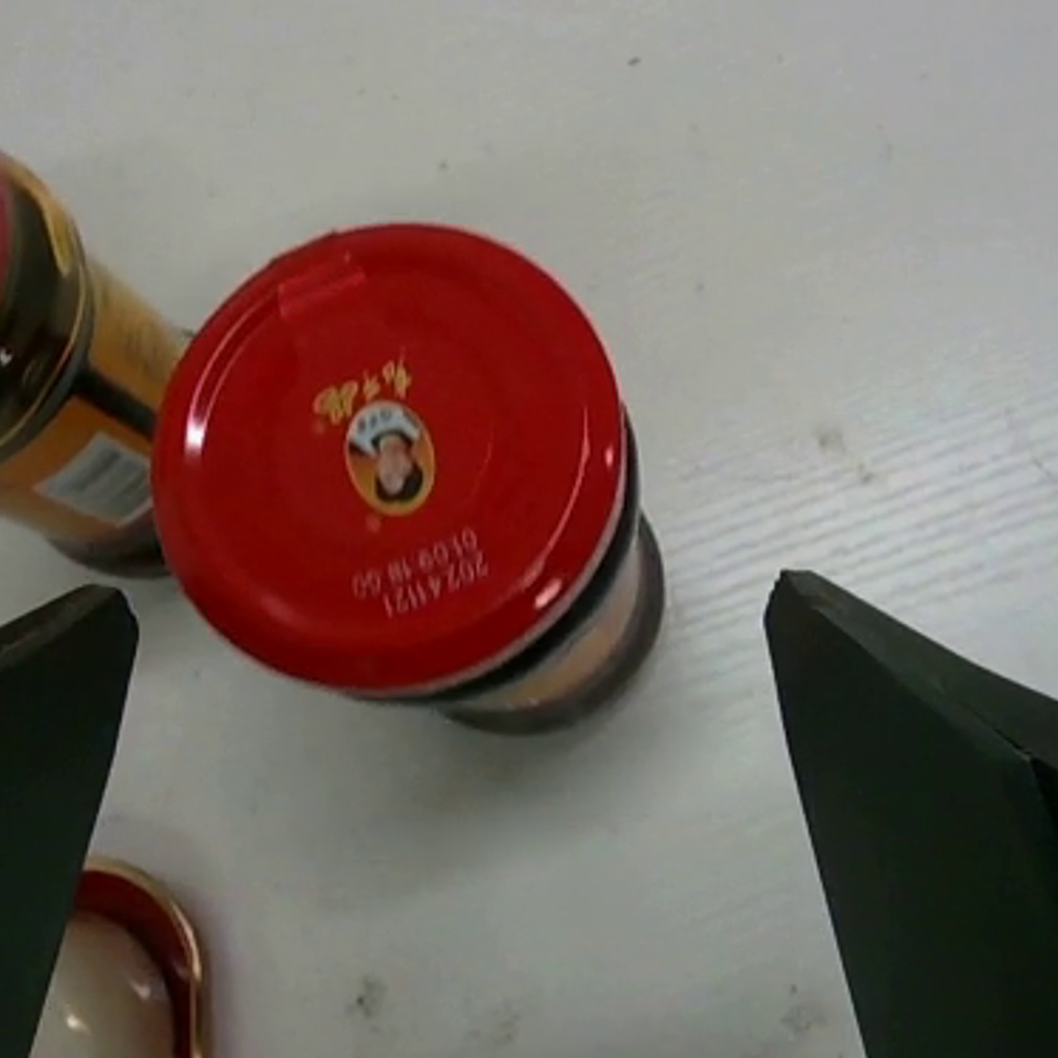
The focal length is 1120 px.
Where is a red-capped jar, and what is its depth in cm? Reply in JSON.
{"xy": [395, 466], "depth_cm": 14.8}
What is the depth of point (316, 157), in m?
0.325
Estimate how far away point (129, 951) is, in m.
0.260
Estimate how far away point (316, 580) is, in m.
0.145
